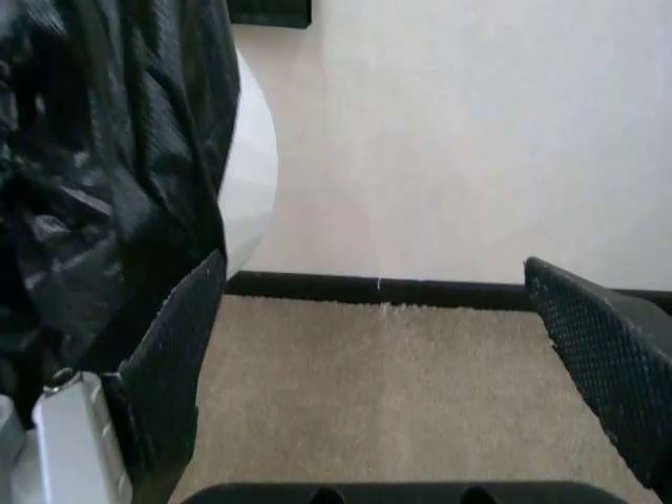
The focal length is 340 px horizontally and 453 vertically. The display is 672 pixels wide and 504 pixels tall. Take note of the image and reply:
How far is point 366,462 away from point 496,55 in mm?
466

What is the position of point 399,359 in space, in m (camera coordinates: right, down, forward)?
(0.123, 0.146, 0.619)

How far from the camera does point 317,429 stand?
1.842 feet

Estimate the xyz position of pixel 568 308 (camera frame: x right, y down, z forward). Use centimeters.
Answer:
(6.7, 1.2, 9.5)

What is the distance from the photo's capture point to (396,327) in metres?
0.653

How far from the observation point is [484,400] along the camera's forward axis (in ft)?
1.875

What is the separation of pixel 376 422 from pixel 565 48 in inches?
18.55

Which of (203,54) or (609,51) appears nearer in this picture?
(203,54)

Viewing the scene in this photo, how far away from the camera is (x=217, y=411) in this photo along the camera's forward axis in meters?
0.587

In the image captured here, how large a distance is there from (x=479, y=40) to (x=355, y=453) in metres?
0.470

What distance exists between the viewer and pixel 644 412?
0.072 m

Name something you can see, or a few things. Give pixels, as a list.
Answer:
- trash bin [250, 174]

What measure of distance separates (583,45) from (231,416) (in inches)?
25.15

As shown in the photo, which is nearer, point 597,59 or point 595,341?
point 595,341

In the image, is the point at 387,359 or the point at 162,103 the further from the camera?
the point at 387,359

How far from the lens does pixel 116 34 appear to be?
0.285ft

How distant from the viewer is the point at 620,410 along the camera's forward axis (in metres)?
0.078

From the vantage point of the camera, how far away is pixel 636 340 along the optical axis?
0.243 feet
